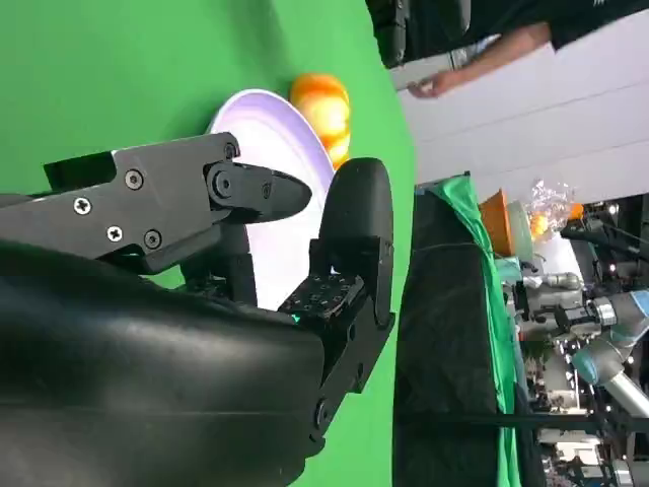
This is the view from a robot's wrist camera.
In the real scene, the point at (284, 286) and the point at (616, 377) are separated by 1243 mm, point to point.
Seen from the camera, the point at (616, 377) lies at a depth of 1138 mm.
The point at (18, 234) and the point at (327, 118) are 347 mm apart.
Of the point at (284, 286) and the point at (150, 136), the more distant from the viewpoint is the point at (284, 286).
Of the two, the point at (327, 118) and the point at (18, 234), the one nearest the camera is the point at (18, 234).
